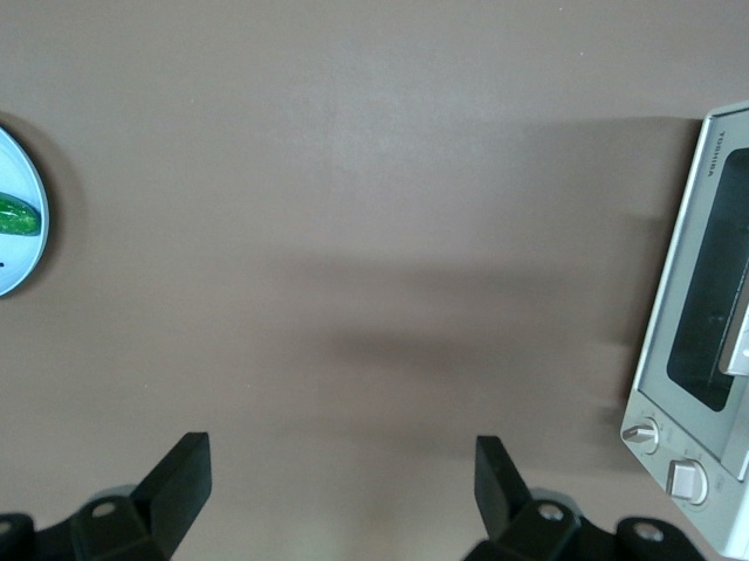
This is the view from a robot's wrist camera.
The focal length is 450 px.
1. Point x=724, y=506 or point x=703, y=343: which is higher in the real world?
point x=724, y=506
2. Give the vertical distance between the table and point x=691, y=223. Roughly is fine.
5 cm
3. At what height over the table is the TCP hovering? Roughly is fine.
37 cm
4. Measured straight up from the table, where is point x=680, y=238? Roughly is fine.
4 cm
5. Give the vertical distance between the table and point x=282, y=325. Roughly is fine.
0 cm
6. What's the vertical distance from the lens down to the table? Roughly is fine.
51 cm
